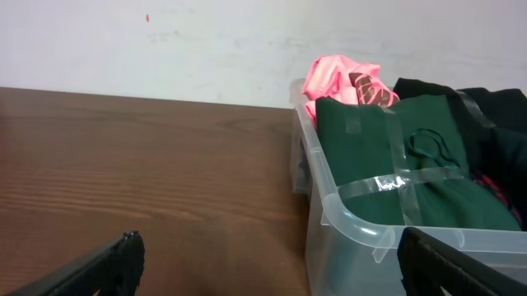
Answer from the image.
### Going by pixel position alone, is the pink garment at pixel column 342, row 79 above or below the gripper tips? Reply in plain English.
In the image, the pink garment at pixel column 342, row 79 is above the gripper tips.

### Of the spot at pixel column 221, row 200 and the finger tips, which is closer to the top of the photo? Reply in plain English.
The spot at pixel column 221, row 200 is nearer the top of the photo than the finger tips.

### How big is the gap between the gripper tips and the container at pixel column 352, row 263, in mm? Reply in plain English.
From the end effector fingertips to the container at pixel column 352, row 263 it is 114 millimeters.

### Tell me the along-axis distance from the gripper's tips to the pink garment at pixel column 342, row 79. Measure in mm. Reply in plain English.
Looking down the gripper's axis, the fingertips are behind the pink garment at pixel column 342, row 79 by 256 millimeters.

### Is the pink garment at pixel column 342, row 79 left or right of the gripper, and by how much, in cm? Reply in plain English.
With respect to the gripper tips, the lateral displacement of the pink garment at pixel column 342, row 79 is 9.5 centimeters right.

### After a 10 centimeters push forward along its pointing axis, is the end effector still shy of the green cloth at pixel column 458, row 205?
no

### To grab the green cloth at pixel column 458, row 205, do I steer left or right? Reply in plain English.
With the gripper as reference, the green cloth at pixel column 458, row 205 sits to the right.

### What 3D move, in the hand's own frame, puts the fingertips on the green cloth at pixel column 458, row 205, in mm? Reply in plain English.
Measured from the fingertips in the gripper's frame, the green cloth at pixel column 458, row 205 lies 142 millimeters right, 50 millimeters down and 85 millimeters forward.

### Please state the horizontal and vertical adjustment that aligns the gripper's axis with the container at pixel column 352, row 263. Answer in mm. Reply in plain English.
The alignment correction needed for the container at pixel column 352, row 263 in the tool frame is 60 millimeters right and 78 millimeters down.

